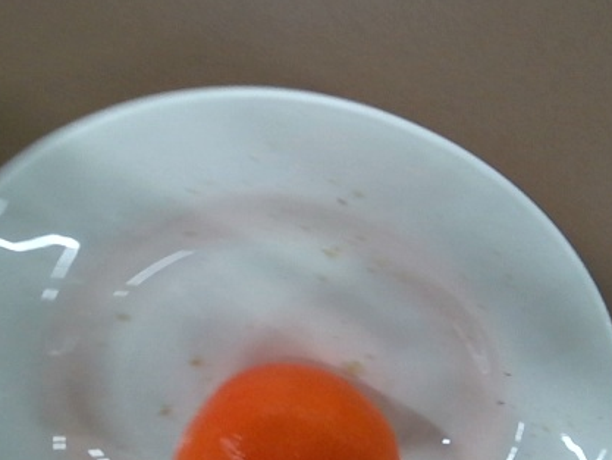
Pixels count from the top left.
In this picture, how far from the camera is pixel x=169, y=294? approx. 19.3 cm
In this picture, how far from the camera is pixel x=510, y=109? approx. 17.5 cm
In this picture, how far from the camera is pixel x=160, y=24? approx. 17.3 cm
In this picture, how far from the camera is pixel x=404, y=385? approx. 20.1 cm
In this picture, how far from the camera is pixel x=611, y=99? approx. 17.2 cm
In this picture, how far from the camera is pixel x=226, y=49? approx. 17.4 cm
